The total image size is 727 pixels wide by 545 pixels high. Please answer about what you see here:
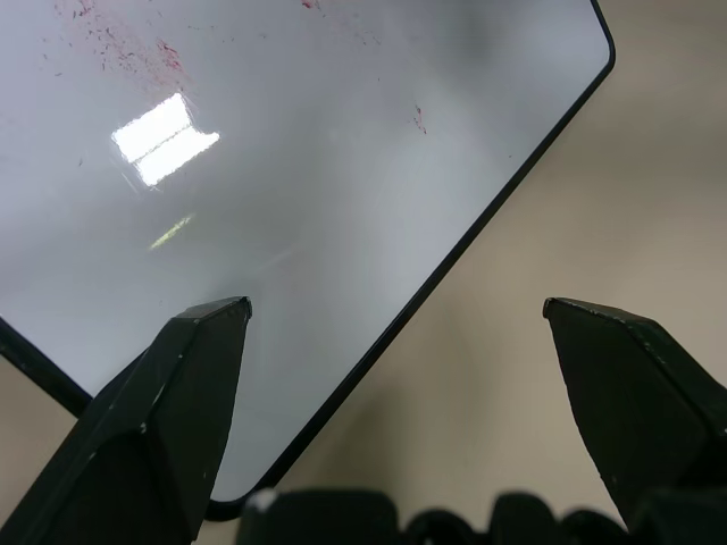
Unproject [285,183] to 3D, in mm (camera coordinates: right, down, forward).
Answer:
(-22, -26, 128)

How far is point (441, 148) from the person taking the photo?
162 millimetres

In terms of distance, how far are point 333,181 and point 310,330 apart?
4.6 cm

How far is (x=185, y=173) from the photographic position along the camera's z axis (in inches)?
4.46

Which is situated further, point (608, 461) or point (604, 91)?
point (604, 91)

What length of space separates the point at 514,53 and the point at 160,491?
19.9cm

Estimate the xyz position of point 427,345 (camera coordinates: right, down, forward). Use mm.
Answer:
(22, 24, 153)

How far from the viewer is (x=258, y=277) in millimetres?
121

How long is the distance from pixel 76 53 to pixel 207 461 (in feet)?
0.32

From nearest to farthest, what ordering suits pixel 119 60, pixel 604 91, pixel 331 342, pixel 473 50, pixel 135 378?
pixel 135 378 < pixel 119 60 < pixel 331 342 < pixel 473 50 < pixel 604 91

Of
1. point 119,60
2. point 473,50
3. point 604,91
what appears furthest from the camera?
point 604,91

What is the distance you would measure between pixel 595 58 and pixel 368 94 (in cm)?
14.7

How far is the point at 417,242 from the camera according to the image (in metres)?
0.15

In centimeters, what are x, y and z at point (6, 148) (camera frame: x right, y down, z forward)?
(-7.6, -2.7, 9.4)

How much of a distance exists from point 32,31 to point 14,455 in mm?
92

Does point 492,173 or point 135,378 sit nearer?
point 135,378

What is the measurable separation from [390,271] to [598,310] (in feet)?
0.23

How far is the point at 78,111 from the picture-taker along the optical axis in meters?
0.10

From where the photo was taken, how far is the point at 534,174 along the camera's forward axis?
7.57 inches

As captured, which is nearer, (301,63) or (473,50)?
(301,63)

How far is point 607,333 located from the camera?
0.262 feet

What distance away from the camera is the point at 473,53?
0.570ft

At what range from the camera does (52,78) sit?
0.10 meters
